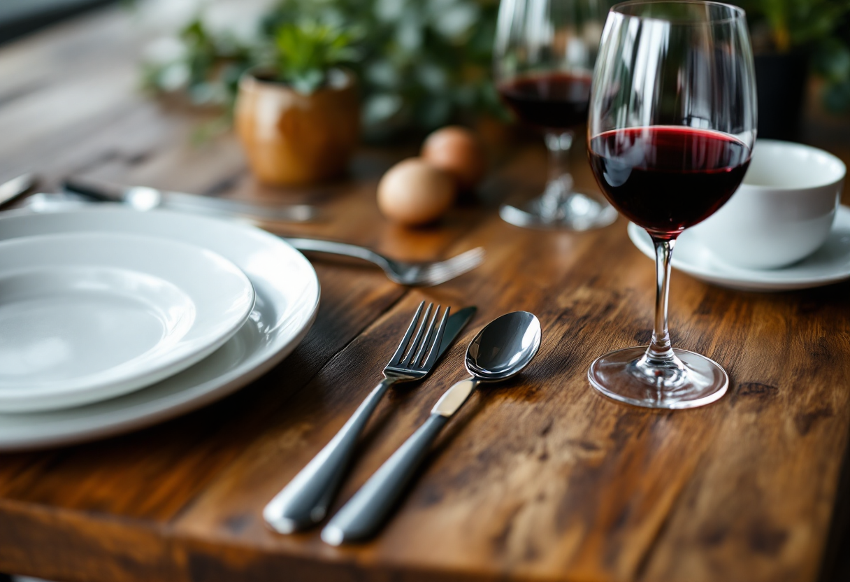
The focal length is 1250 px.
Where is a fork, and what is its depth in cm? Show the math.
Position in the image: (341, 448)
Endpoints: (278, 531), (447, 308)
Apparent size = √((447 - 278)² + (531 - 308)²) = 280 px
Actual size ≈ 12.8 cm
Depth = focal length × actual size / apparent size = 1250 × 12.8 / 280 = 57.1 cm
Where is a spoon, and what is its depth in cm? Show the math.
Position in the image: (401, 466)
Endpoints: (331, 545), (530, 313)
Apparent size = √((530 - 331)² + (545 - 313)²) = 306 px
Actual size ≈ 14.9 cm
Depth = focal length × actual size / apparent size = 1250 × 14.9 / 306 = 60.9 cm
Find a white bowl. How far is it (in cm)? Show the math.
Position in the image: (776, 208)
Endpoints: (720, 259), (834, 157)
Apparent size = √((834 - 720)² + (259 - 157)²) = 153 px
Actual size ≈ 9.0 cm
Depth = focal length × actual size / apparent size = 1250 × 9.0 / 153 = 73.5 cm
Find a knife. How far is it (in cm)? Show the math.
Position in the image: (189, 201)
Endpoints: (62, 186), (314, 217)
Apparent size = √((314 - 62)² + (217 - 186)²) = 254 px
Actual size ≈ 18.5 cm
Depth = focal length × actual size / apparent size = 1250 × 18.5 / 254 = 91.0 cm
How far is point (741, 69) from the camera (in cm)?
61.2
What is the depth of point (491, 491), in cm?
57.4
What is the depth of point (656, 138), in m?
0.619
